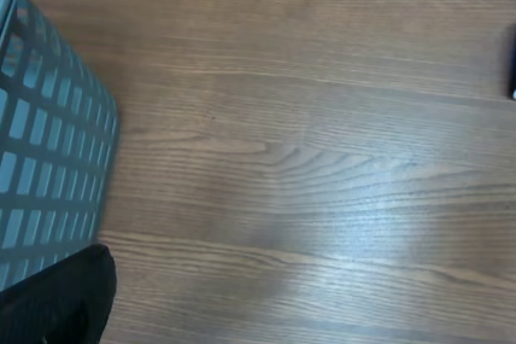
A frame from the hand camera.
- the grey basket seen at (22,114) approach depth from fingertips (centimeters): 18
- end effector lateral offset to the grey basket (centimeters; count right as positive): -21
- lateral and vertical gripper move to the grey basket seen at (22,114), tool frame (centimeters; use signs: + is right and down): (-21, 4)
